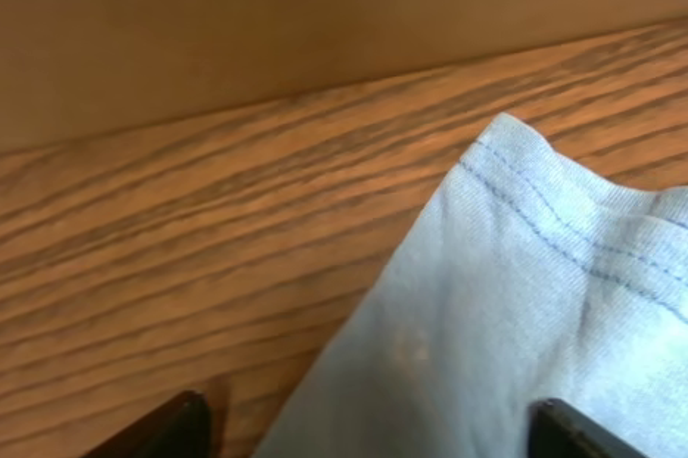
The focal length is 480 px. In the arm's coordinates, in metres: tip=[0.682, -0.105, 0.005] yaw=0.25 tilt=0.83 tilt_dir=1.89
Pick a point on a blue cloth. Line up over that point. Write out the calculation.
Blue cloth: at (584, 290)
Where the gripper would land: (371, 419)
Offset right in the image: about 0.048 m
Offset up in the image: about 0.028 m
Image right, in the arm's axes = (cos(yaw), sin(yaw)) = (cos(0.25), sin(0.25)) = (0.969, 0.247)
Image up, in the arm's axes = (-sin(yaw), cos(yaw)) = (-0.247, 0.969)
Move = offset right * image right + offset up * image up = 0.048 * (0.969, 0.247) + 0.028 * (-0.247, 0.969) = (0.040, 0.039) m
Target = tip + move = (0.682, -0.105) + (0.040, 0.039) = (0.722, -0.066) m
Distance to move = sqrt(0.040^2 + 0.039^2) = 0.056 m
Lined up already (within 0.02 m)? 0.056 >= 0.02, so no
